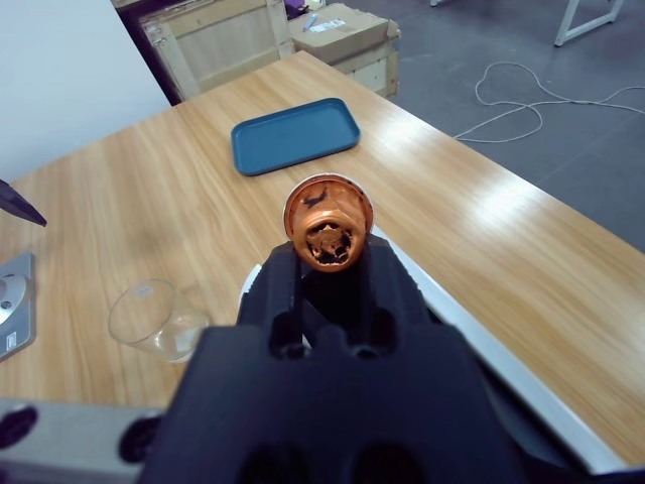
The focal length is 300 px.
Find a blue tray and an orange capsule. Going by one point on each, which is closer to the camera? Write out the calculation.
Blue tray: at (314, 130), depth ≈ 60.1 cm
Orange capsule: at (335, 229), depth ≈ 10.3 cm
Depths: 10.3 < 60.1
Closer: orange capsule
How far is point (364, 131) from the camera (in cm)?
57.7
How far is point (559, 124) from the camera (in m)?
1.634
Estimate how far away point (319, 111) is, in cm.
63.8
